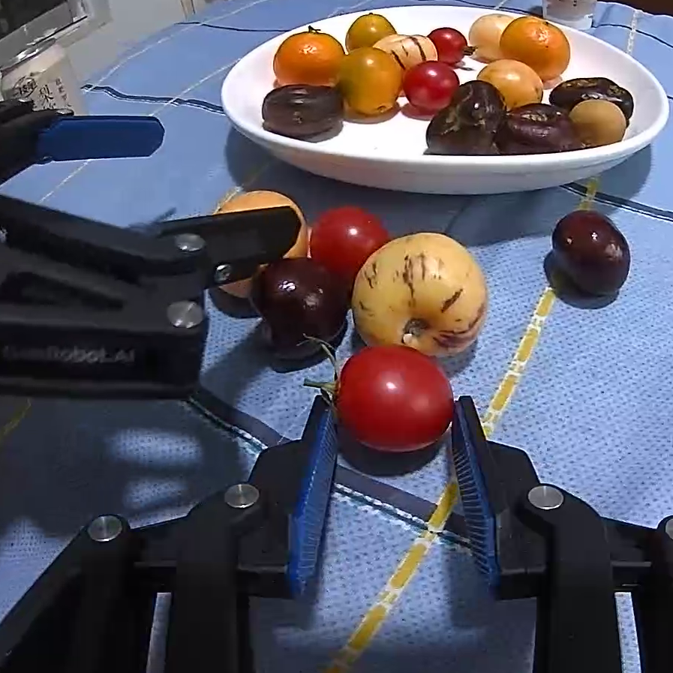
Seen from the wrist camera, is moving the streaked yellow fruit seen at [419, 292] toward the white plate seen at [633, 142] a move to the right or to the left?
right
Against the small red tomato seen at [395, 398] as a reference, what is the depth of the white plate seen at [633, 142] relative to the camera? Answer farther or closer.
farther
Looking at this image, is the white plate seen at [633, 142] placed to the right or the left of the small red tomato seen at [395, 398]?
right
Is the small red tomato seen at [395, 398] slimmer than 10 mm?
no
